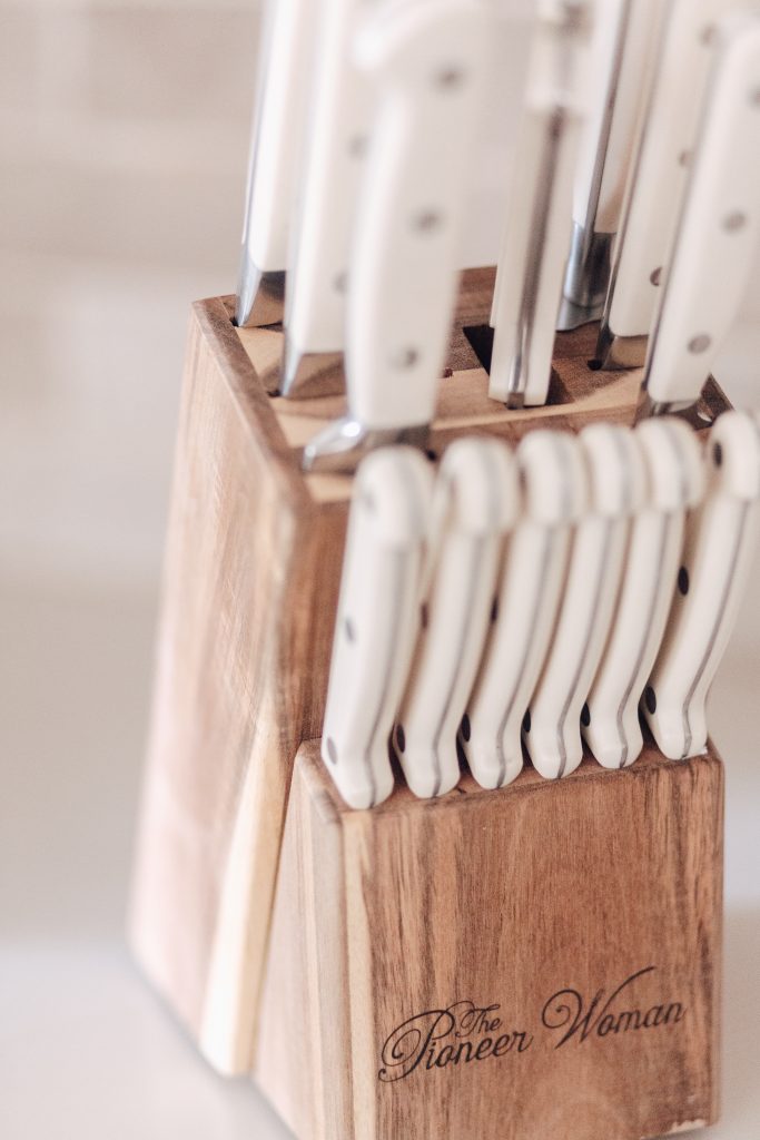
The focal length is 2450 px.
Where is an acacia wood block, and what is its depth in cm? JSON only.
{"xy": [268, 639], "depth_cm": 69.0}
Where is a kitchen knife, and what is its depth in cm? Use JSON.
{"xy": [376, 619], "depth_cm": 64.7}
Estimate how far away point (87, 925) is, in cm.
89.0
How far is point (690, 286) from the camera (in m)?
0.648
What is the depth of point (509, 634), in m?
0.666
